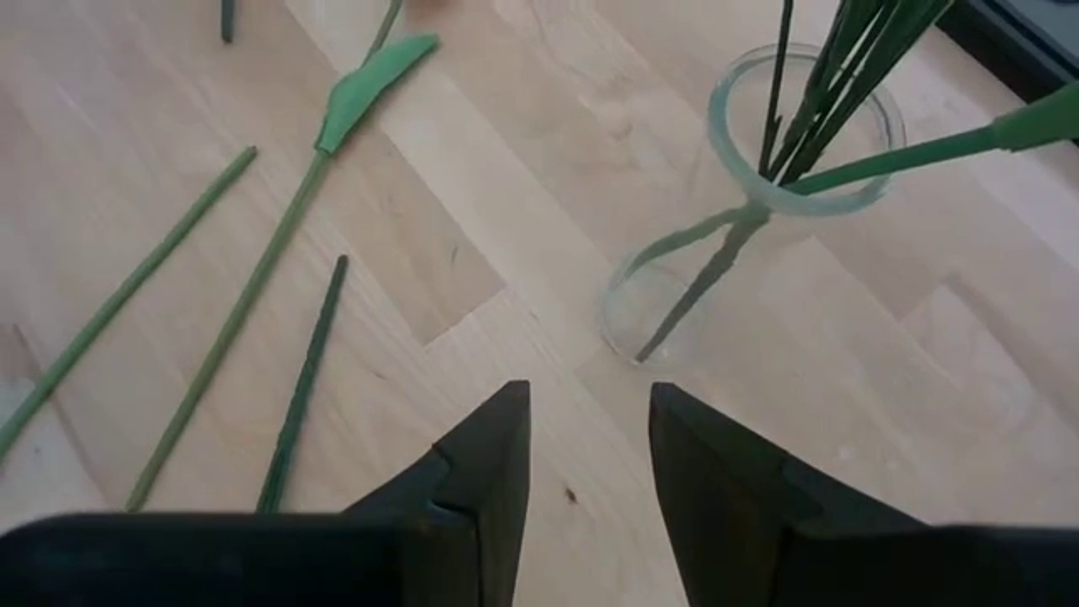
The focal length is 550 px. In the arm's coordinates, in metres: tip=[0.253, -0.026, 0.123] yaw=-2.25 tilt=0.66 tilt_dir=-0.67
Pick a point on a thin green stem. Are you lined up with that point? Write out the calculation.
Thin green stem: pixel (316, 171)
Going straight down, the gripper lands at: (566, 442)
Error right in the image ≈ -0.123 m
Error up in the image ≈ 0.129 m
Image right, in the arm's axes = (cos(yaw), sin(yaw)) = (cos(-2.25), sin(-2.25)) = (-0.628, -0.778)
Image up, in the arm's axes = (-sin(yaw), cos(yaw)) = (0.778, -0.628)
Move = error right × image right + error up × image up = -0.123 × (-0.628, -0.778) + 0.129 × (0.778, -0.628) = (0.178, 0.015) m
Goal = tip + move = (0.253, -0.026) + (0.178, 0.015) = (0.431, -0.011) m
Length of the move = √(0.178² + 0.015²) = 0.179 m
Lined up (within 0.02 m)? 0.179 ≥ 0.02, so no
